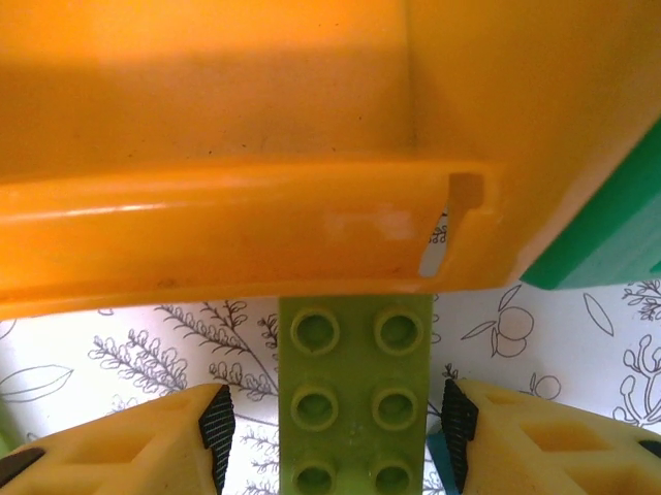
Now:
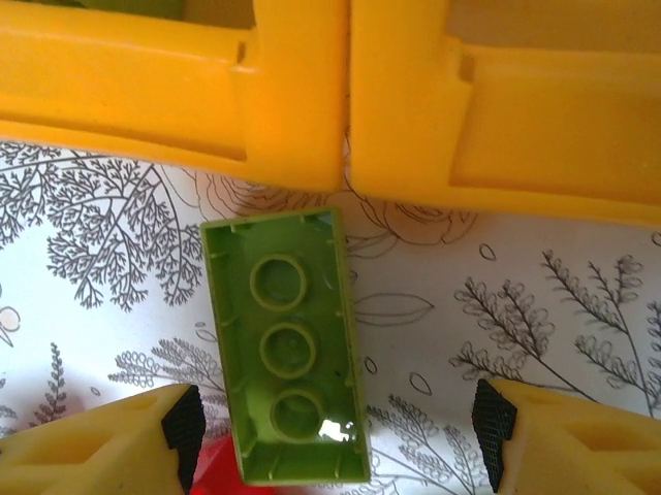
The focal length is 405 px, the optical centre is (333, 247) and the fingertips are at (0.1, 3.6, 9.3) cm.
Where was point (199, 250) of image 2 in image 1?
out of view
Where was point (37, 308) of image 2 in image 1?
out of view
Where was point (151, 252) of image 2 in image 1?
out of view
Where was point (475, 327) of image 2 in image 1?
[117, 379]
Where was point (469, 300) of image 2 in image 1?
[103, 356]
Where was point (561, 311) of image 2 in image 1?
[187, 346]
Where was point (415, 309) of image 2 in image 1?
[57, 377]
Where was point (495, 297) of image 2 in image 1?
[125, 348]
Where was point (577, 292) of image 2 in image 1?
[195, 325]
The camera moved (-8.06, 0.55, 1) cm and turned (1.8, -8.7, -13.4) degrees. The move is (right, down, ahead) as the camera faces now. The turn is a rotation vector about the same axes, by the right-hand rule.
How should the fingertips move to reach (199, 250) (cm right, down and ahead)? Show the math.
Match in image 1: out of view, so can't triangulate
Depth ≈ 10.7 cm
Right of the camera = (x − centre x) × depth ÷ focal length = (199 − 333) × 10.7 ÷ 405 = -3.5 cm
Down from the camera = (y − centre y) × depth ÷ focal length = (250 − 247) × 10.7 ÷ 405 = 0.1 cm
From the fingertips = (right, down, depth) − fingertips = (-3.5, 0.1, 10.7) − (0.1, 3.6, 9.3) = (-3.6, -3.5, 1.4) cm
Between the fingers? no
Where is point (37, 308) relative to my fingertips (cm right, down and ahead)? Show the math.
Match in image 1: out of view, so can't triangulate
Depth ≈ 11.6 cm
Right of the camera = (x − centre x) × depth ÷ focal length = (37 − 333) × 11.6 ÷ 405 = -8.5 cm
Down from the camera = (y − centre y) × depth ÷ focal length = (308 − 247) × 11.6 ÷ 405 = 1.7 cm
From the fingertips = (right, down, depth) − fingertips = (-8.5, 1.7, 11.6) − (0.1, 3.6, 9.3) = (-8.6, -1.9, 2.3) cm
Between the fingers? no
